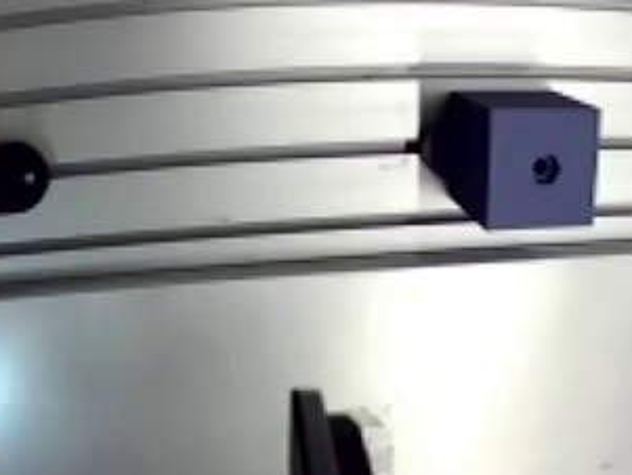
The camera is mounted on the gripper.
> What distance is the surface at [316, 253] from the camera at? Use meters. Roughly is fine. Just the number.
0.55
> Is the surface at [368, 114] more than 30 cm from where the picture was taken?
Yes.
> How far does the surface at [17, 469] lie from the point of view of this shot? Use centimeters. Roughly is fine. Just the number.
55
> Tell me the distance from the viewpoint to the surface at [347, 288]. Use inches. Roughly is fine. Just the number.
21
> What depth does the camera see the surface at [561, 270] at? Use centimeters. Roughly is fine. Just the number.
57
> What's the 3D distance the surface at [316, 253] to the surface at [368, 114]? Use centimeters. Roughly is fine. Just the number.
10
